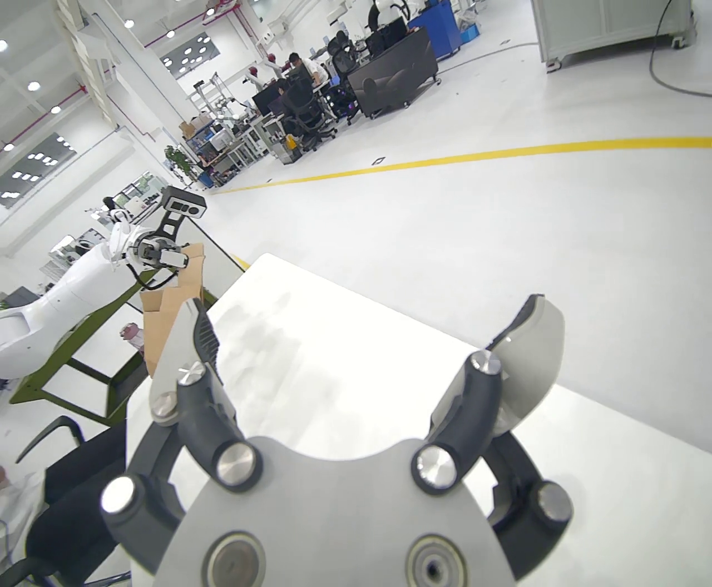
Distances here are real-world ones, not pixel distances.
Distance (the spot at (616,280), the spot at (627,259)): 4.1 inches
the spot at (499,451) range from camera: 3.0 inches
distance camera to the spot at (627,259): 34.3 inches
closer to viewer the spot at (348,233) vs the spot at (108,537): The spot at (108,537)
the spot at (616,280) depth (from camera): 33.5 inches
depth of the spot at (211,153): 218.9 inches
